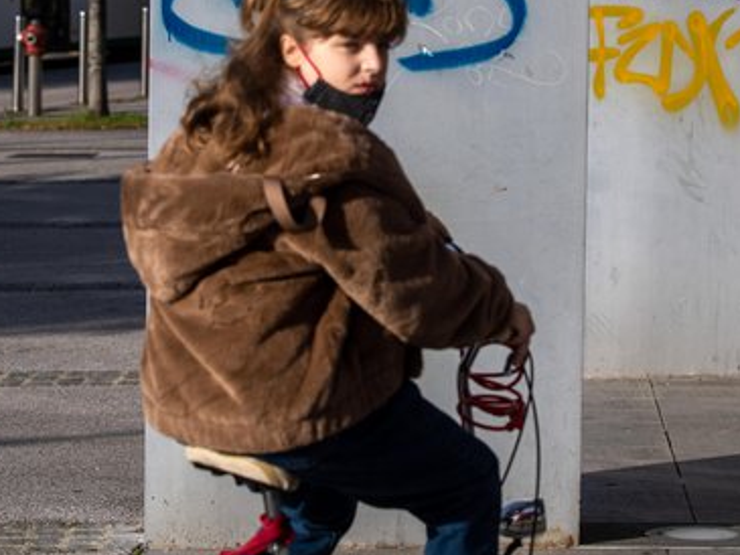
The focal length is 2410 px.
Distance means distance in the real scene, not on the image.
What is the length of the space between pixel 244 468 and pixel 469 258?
0.57m

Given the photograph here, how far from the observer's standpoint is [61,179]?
19.7 m

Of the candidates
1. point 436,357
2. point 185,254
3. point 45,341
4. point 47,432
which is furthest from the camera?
point 45,341

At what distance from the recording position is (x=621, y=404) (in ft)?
32.0

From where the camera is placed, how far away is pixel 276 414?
4262 mm

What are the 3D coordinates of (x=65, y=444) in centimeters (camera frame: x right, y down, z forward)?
(-113, 62, 907)

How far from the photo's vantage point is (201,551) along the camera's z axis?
7.32m

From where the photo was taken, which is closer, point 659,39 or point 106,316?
point 659,39

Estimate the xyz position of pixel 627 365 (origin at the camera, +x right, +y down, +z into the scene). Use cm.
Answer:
(111, 38, 1033)

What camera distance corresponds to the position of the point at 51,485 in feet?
27.5

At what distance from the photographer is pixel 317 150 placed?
4227mm

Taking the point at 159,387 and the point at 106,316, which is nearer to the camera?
the point at 159,387

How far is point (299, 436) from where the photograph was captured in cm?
428

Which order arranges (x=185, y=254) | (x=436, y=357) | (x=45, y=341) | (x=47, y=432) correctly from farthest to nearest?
(x=45, y=341), (x=47, y=432), (x=436, y=357), (x=185, y=254)

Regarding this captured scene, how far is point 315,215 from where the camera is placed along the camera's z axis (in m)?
4.19

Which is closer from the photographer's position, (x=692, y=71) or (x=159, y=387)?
(x=159, y=387)

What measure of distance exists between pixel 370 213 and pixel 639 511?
12.7ft

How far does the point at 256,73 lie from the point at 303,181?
0.27 metres

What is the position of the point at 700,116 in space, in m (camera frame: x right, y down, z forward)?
(1.42, -0.69, 10.29)

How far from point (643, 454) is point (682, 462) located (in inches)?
7.1

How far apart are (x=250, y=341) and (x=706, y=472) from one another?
14.7 feet

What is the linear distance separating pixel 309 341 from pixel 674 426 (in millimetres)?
5199

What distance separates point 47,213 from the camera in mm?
17192
